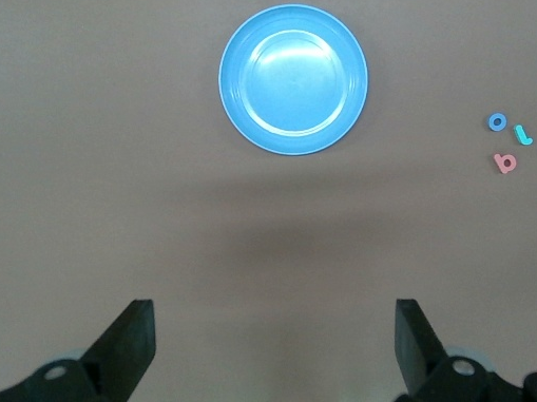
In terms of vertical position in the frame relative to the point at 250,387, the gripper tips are further up.
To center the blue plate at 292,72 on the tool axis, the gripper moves 0.1 inches left and 5.4 inches up.
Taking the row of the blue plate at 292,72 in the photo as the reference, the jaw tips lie below it.
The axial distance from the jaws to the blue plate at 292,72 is 16.1 inches.
